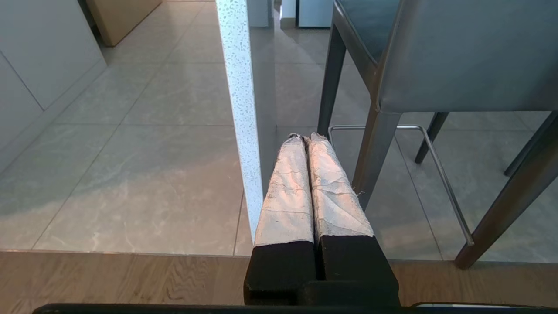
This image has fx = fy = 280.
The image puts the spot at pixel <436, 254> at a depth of 833 mm.
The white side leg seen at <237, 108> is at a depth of 470 mm.
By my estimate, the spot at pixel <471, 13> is 323 mm from the camera.
